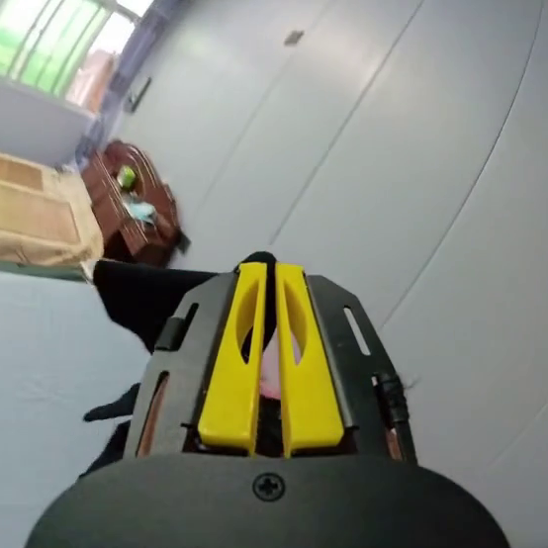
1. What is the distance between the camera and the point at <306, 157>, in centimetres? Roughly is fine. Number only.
136
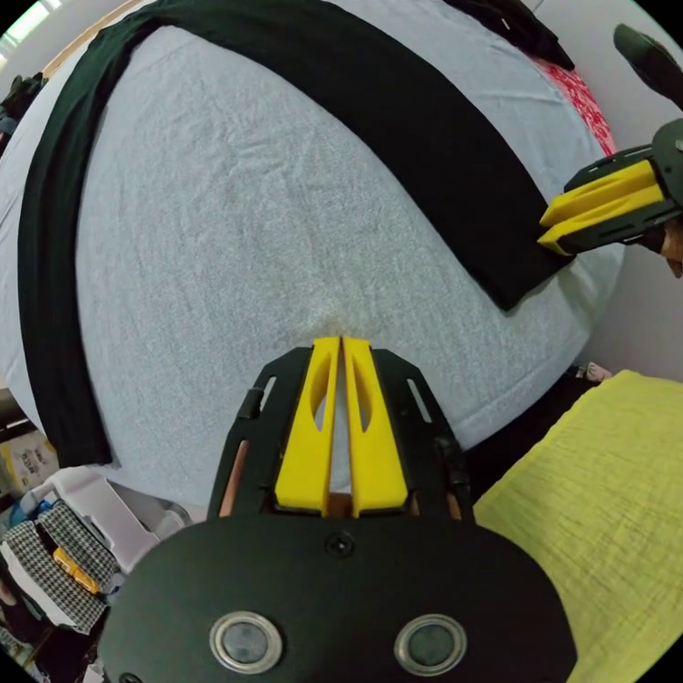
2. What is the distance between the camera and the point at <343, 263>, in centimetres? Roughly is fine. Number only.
21
